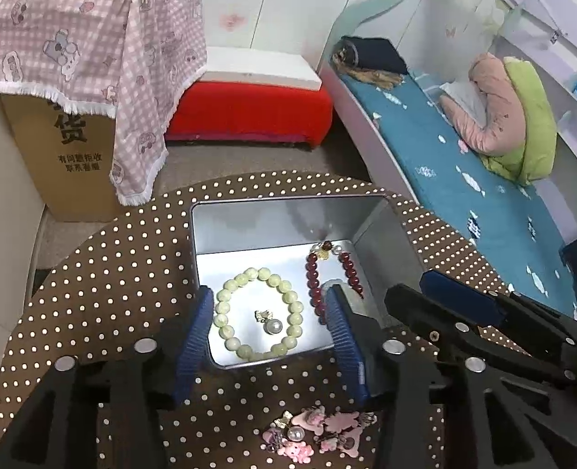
depth to the pink checked cloth at x=95, y=31: 14.0 inches
camera-to-red bench at x=252, y=110 distance: 44.0 inches
depth reading for the blue bed at x=456, y=170: 38.8 inches
measured depth of the round brown polka-dot table at x=95, y=290: 6.9 inches
camera depth of the point at x=147, y=45: 18.8 inches
shallower of the point at x=327, y=343 and the point at x=339, y=21: The point at x=327, y=343
range to the silver tin box at x=271, y=221: 7.7 inches
